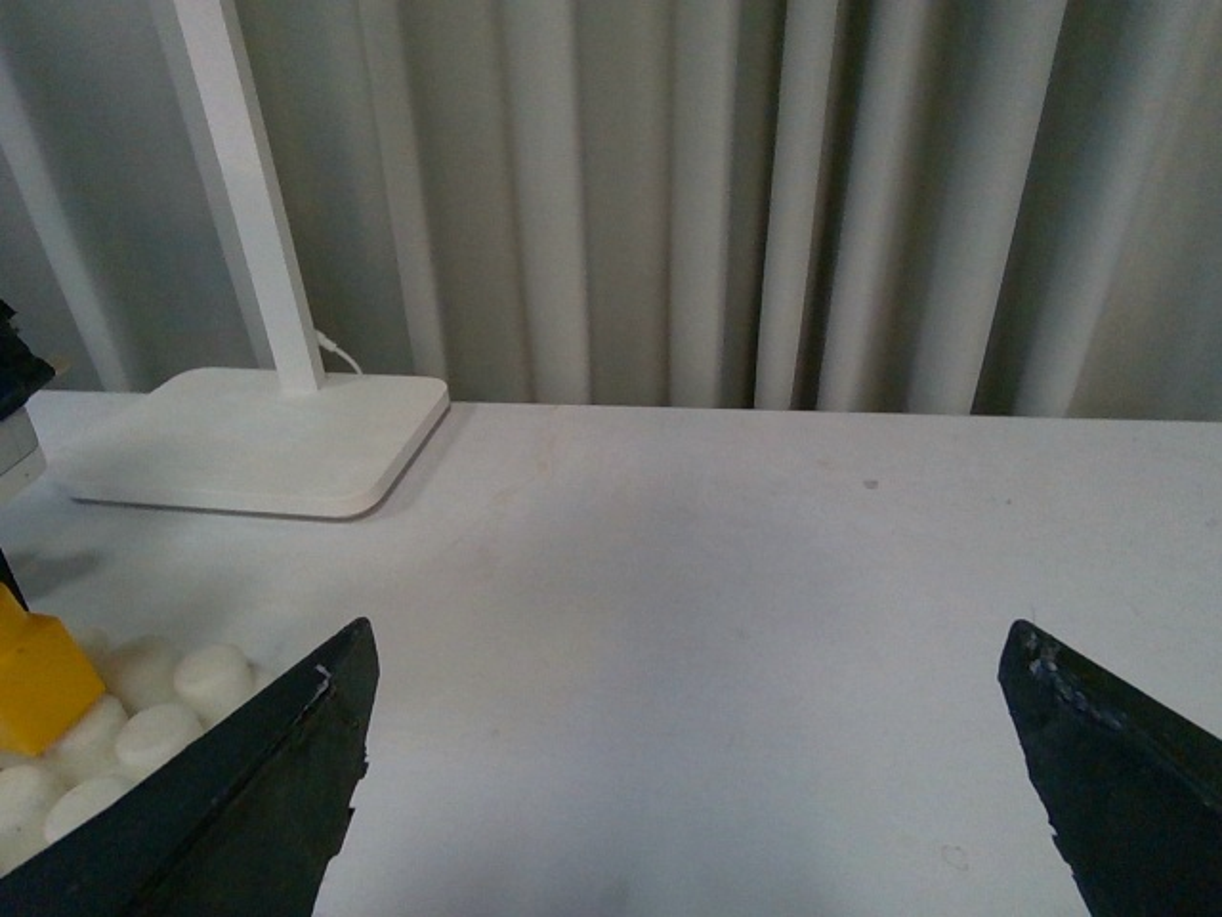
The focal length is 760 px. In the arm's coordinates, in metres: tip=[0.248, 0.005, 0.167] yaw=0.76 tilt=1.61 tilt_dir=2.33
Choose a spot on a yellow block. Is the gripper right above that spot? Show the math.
Yellow block: pixel (48, 679)
Going straight down, the gripper lands: below the picture
Offset right in the picture ≈ -0.205 m
Offset up in the picture ≈ 0.116 m
Picture right, in the arm's axes = (cos(yaw), sin(yaw)) = (cos(0.76), sin(0.76)) = (0.725, 0.689)
Picture up, in the arm's axes = (-sin(yaw), cos(yaw)) = (-0.689, 0.725)
Move = offset right · picture right + offset up · picture up = -0.205 · (0.725, 0.689) + 0.116 · (-0.689, 0.725) = (-0.229, -0.057) m
New position = tip + move = (0.248, 0.005) + (-0.229, -0.057) = (0.019, -0.052) m
Length of the move = √((-0.229)² + (-0.057)²) = 0.236 m
Lined up (within 0.02 m)? 0.236 ≥ 0.02, so no
